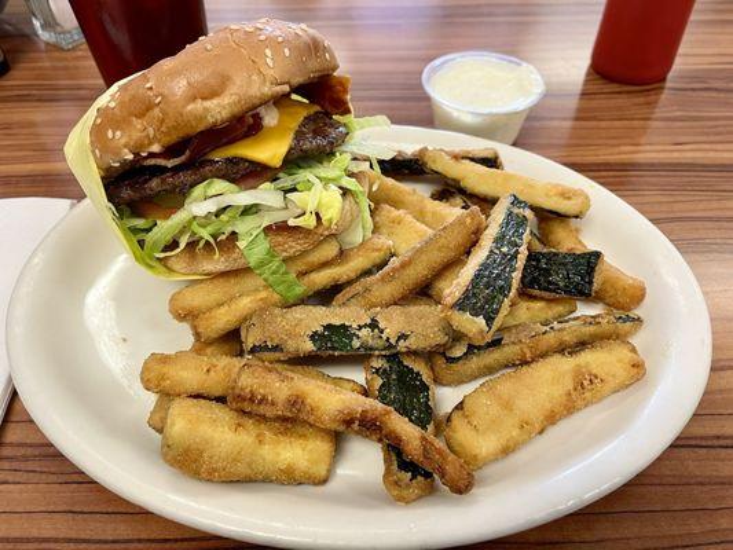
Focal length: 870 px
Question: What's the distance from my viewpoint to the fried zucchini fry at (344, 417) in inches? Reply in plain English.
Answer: Looks like 13 inches.

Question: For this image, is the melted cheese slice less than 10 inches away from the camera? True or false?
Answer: False

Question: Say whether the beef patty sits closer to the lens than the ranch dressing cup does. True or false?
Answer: True

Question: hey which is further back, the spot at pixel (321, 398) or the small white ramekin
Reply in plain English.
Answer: The more distant is the small white ramekin.

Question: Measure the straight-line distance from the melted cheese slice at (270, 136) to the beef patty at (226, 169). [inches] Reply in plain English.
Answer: It comes to 1 inch.

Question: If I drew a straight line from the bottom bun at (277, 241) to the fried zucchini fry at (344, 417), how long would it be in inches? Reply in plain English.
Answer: 4 inches

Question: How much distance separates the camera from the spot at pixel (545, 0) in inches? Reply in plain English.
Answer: Roughly 27 inches.

